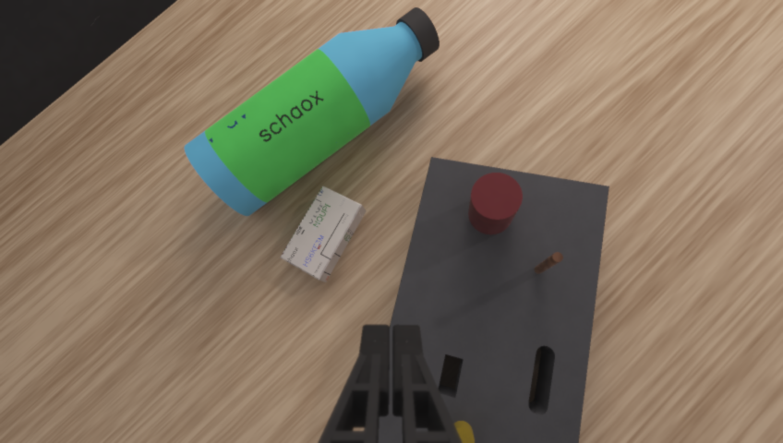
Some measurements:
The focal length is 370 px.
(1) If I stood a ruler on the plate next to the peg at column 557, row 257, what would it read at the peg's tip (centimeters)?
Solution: 3.6 cm
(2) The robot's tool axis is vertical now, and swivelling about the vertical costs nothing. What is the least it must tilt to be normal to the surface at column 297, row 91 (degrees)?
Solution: 9°
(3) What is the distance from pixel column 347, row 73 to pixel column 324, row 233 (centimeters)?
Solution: 9.7 cm
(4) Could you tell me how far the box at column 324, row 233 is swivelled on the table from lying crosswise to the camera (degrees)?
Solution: 61°
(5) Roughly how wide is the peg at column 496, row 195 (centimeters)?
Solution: 2.4 cm
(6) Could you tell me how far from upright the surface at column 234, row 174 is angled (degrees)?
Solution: 48°
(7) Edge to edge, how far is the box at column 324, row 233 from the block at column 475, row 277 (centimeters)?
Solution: 3.8 cm
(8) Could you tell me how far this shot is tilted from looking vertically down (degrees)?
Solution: 18°
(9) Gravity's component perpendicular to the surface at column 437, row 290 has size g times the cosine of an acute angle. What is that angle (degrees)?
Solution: 0°
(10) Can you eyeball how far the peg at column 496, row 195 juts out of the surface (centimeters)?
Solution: 3.0 cm
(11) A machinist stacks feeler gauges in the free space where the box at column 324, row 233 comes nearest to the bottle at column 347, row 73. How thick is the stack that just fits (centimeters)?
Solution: 1.3 cm
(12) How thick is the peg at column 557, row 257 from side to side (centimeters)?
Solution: 0.4 cm
